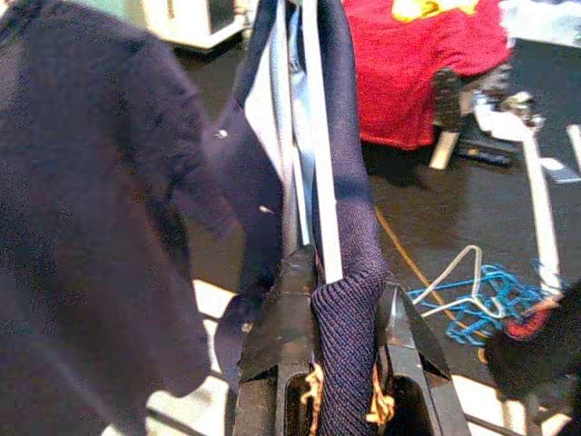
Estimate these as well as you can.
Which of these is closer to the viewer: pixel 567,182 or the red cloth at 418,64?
The red cloth at 418,64
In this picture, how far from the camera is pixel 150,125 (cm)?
29.9 cm
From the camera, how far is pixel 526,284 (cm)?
98.3 cm
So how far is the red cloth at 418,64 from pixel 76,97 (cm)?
99.4 cm
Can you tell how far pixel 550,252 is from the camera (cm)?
106.3 cm
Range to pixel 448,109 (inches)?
37.9 in
